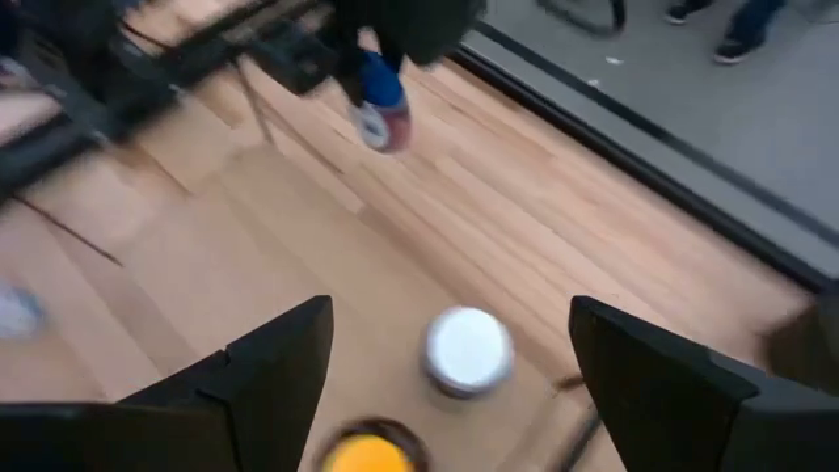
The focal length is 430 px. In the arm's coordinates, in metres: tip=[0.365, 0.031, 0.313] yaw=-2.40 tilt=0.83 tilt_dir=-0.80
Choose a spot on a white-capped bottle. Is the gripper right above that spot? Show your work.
White-capped bottle: at (468, 349)
Spot straight below the gripper: (439, 415)
Offset right in the image ≈ 0.016 m
Offset up in the image ≈ 0.028 m
Image right, in the arm's axes = (cos(yaw), sin(yaw)) = (cos(-2.40), sin(-2.40)) = (-0.737, -0.675)
Image up, in the arm's axes = (-sin(yaw), cos(yaw)) = (0.675, -0.737)
Move = offset right · image right + offset up · image up = 0.016 · (-0.737, -0.675) + 0.028 · (0.675, -0.737) = (0.007, -0.031) m
Target = tip + move = (0.365, 0.031) + (0.007, -0.031) = (0.372, 0.000) m
Distance to move = √(0.007² + (-0.031)²) = 0.032 m
Lined up (within 0.02 m)? 0.032 ≥ 0.02, so no
